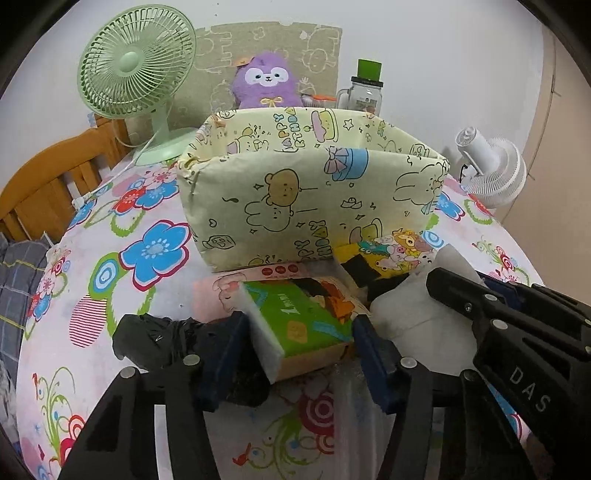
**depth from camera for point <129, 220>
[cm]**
22.9 cm.

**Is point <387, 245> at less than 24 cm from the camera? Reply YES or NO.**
YES.

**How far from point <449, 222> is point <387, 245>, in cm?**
15.9 cm.

